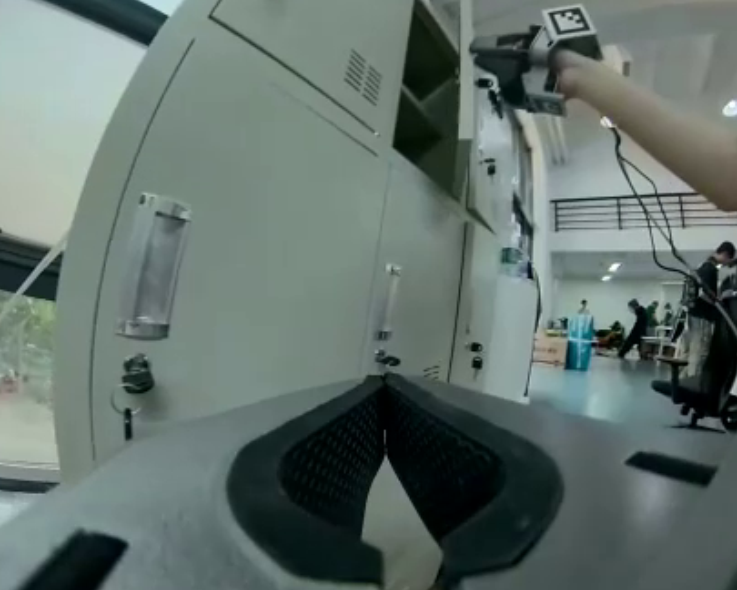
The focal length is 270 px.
1. depth check: the point at x=410, y=186 beyond the point at x=302, y=19? Yes or no?
Yes
2. What distance separates the point at x=281, y=139 from the camera? Round it. Say it as you would aloud.
Twenty-four centimetres
3. From the camera's point of view, which is nearer: the point at x=559, y=126 or the point at x=434, y=68?
The point at x=434, y=68
4. Estimate the true distance between the point at x=434, y=68 and the point at x=565, y=350. Round it. Say it as you would aloud.
Four hundred fifty-six centimetres
5. Estimate depth: the point at x=565, y=350. Round it. Say it as you would aloud.
Three hundred seventy-nine centimetres
6. What depth would a depth sensor at the camera report for the point at x=348, y=11? Round it. Say it as you would aloud.
Twenty-six centimetres
